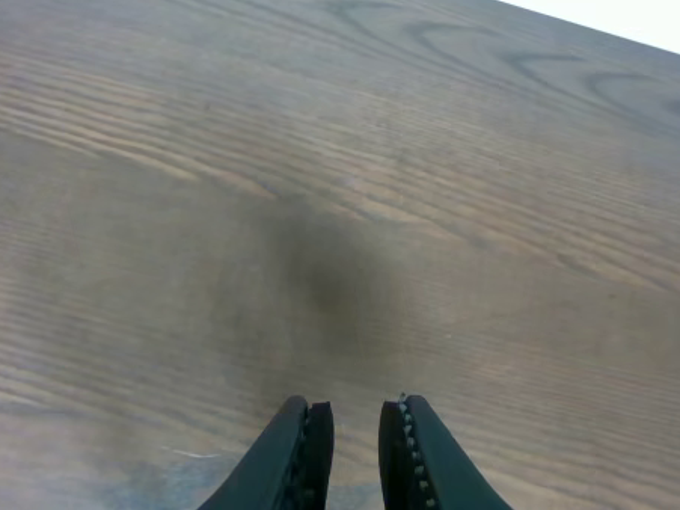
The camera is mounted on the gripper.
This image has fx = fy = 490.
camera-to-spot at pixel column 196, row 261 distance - 35 centimetres
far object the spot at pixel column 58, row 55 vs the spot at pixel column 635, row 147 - the spot at pixel column 635, row 147
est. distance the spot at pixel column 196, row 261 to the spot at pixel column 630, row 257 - 37 centimetres
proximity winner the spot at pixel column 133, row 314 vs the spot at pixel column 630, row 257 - the spot at pixel column 133, row 314
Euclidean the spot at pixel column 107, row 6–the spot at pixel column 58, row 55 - 7 centimetres
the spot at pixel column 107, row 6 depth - 46 centimetres
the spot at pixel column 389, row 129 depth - 44 centimetres
